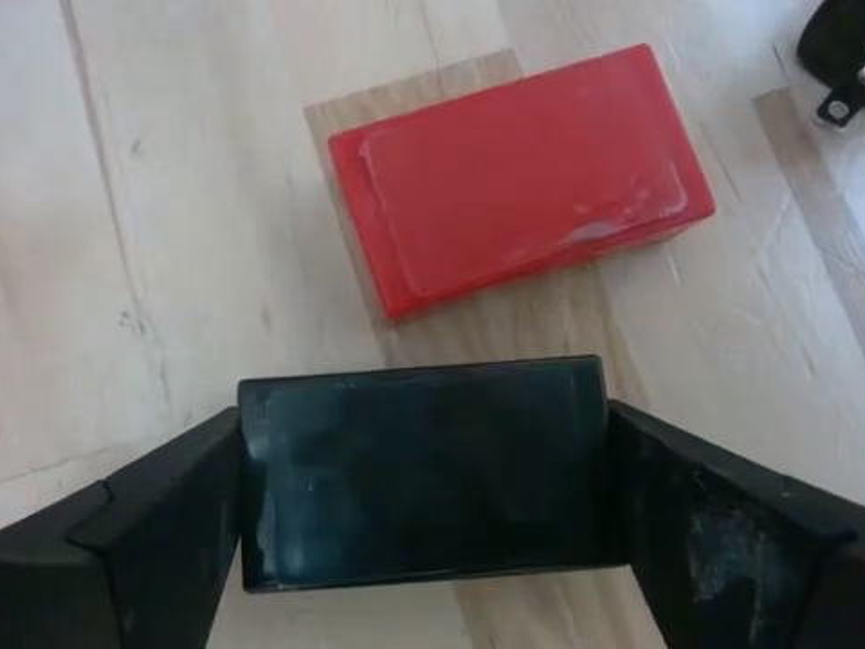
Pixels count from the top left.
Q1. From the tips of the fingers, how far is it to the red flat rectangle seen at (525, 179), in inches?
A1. 1.9

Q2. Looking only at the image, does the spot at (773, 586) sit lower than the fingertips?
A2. yes

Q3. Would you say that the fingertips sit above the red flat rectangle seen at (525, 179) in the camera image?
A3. no

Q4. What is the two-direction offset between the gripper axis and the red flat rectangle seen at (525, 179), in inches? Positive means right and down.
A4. 0.6, -1.8

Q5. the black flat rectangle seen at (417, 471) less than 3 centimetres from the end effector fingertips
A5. yes

